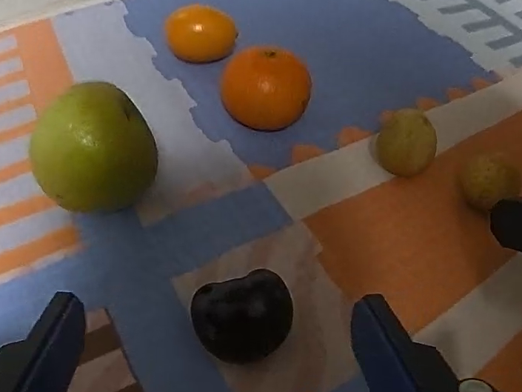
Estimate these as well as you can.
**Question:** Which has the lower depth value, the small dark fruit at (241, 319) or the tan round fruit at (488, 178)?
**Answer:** The small dark fruit.

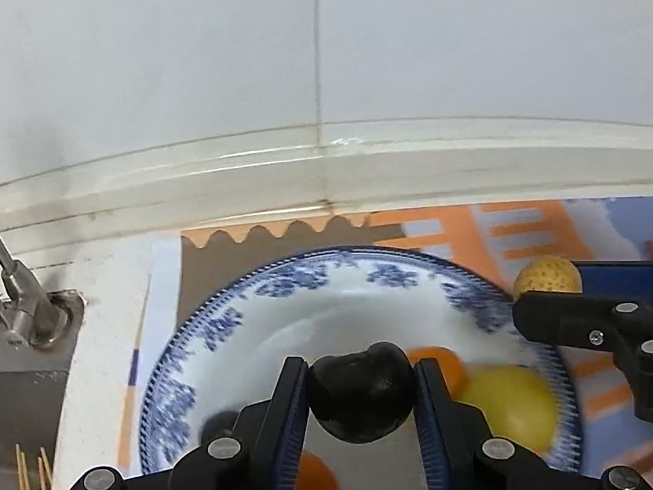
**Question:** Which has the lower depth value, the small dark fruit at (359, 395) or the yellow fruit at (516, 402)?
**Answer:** The small dark fruit.

